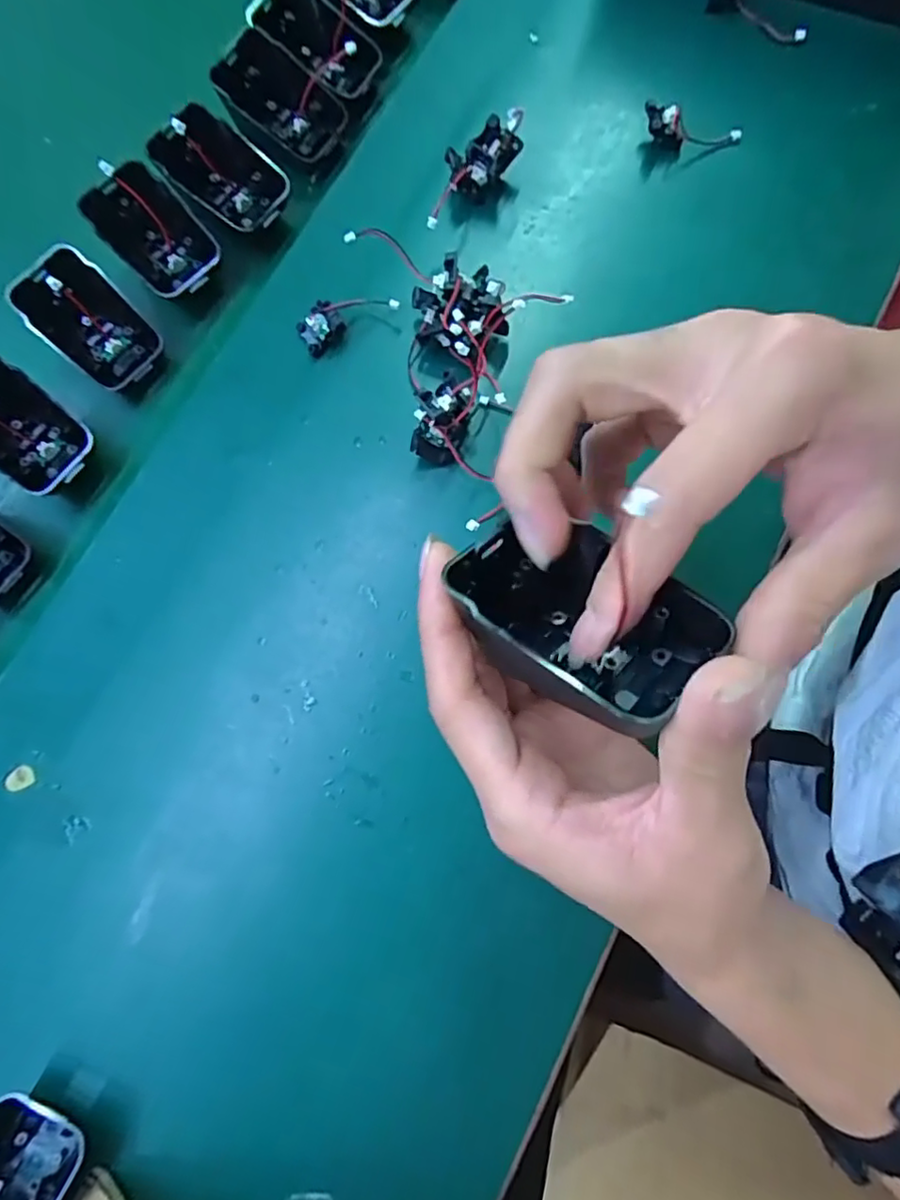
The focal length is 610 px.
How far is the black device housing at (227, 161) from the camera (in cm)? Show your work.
Edge pixels: (166, 125), (278, 217)
Physical span ≈ 8.1 cm
Span in the image = √((278 - 166)² + (217 - 125)²) = 145 px
Distance = focal length · physical span / span in the image = 610 · 8.1 / 145 = 34.1 cm
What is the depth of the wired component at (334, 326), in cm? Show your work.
Edge pixels: (310, 356), (398, 301)
Physical span ≈ 5.4 cm
Span in the image = √((398 - 310)² + (356 - 301)²) = 104 px
Distance = focal length · physical span / span in the image = 610 · 5.4 / 104 = 31.7 cm
